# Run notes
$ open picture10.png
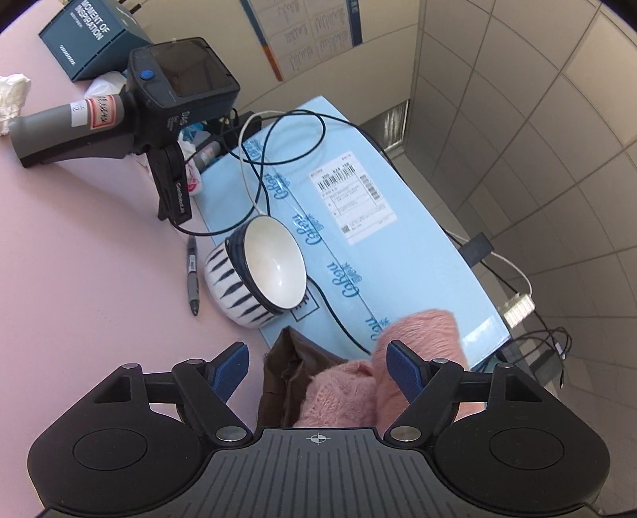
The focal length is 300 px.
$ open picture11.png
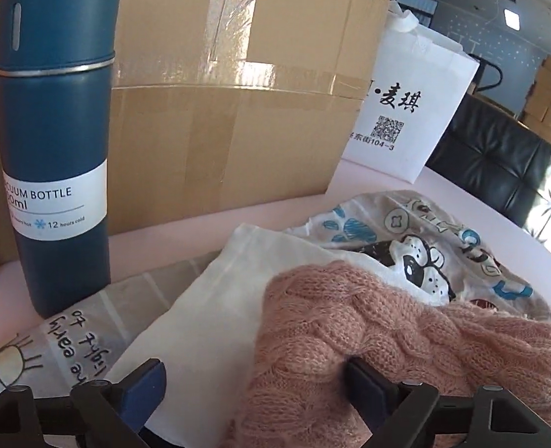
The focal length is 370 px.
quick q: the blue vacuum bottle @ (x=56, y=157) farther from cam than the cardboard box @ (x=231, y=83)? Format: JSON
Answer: {"answer": false}
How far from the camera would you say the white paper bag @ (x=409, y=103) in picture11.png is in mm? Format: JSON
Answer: {"answer_mm": 519}
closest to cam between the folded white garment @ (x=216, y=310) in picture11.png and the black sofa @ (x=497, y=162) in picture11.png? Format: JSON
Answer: {"answer": "folded white garment"}
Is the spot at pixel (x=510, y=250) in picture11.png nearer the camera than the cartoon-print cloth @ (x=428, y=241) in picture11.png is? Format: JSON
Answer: {"answer": false}
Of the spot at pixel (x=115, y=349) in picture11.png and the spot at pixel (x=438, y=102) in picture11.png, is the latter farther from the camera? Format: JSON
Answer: {"answer": true}
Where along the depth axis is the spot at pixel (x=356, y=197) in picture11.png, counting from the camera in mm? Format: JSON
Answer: {"answer_mm": 452}
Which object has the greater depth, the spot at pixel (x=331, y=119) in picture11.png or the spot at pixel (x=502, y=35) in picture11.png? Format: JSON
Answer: {"answer": "spot at pixel (x=502, y=35) in picture11.png"}
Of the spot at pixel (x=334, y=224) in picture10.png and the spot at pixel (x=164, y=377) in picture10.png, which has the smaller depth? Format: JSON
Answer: {"answer": "spot at pixel (x=164, y=377) in picture10.png"}
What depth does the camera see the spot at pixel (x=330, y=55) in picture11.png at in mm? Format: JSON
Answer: {"answer_mm": 354}
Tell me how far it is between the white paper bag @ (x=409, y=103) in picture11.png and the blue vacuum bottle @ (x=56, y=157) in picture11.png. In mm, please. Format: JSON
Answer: {"answer_mm": 498}
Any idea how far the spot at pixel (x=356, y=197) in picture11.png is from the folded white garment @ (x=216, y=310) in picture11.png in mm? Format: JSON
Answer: {"answer_mm": 284}
